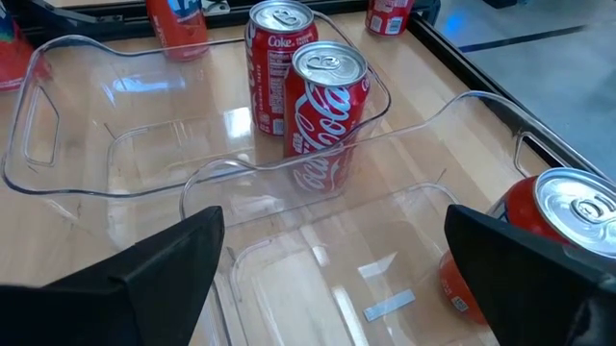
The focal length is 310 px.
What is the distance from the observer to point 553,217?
16.0 cm

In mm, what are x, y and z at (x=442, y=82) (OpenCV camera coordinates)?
(185, -129, 434)

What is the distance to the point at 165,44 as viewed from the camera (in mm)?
402

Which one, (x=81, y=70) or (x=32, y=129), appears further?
(x=81, y=70)

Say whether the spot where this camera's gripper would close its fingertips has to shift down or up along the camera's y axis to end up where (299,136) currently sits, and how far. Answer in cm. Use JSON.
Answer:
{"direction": "up", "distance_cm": 4.8}

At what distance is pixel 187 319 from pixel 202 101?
0.337m

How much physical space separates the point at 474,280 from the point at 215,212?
0.081 m

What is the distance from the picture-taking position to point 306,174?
0.921 feet

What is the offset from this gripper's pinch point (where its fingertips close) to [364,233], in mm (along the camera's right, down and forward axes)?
(40, 35, 178)

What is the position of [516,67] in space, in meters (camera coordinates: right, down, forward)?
(1.334, -0.691, 2.003)

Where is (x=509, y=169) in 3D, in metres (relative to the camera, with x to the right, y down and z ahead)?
(0.221, -0.006, 0.344)

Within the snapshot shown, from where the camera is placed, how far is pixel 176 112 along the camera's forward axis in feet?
1.193

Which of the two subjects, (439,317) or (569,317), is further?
(439,317)

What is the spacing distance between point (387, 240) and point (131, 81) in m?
0.362

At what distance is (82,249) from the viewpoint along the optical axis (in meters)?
0.259

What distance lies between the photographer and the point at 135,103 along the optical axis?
14.54 inches

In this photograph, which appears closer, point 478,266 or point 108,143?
point 478,266

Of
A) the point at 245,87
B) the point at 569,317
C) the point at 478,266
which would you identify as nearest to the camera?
the point at 569,317

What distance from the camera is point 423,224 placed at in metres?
0.296

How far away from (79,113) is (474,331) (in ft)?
1.470

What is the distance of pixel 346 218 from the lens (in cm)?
29.4

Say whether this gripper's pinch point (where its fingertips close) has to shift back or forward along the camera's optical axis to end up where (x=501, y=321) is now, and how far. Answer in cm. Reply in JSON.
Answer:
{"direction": "back", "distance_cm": 2.7}

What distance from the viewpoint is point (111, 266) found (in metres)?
0.064

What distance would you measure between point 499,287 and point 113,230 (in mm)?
292

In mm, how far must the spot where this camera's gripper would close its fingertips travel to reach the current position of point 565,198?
141

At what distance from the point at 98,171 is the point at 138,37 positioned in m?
0.247

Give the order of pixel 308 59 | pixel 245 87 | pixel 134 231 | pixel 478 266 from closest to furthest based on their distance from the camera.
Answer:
pixel 478 266 < pixel 308 59 < pixel 134 231 < pixel 245 87
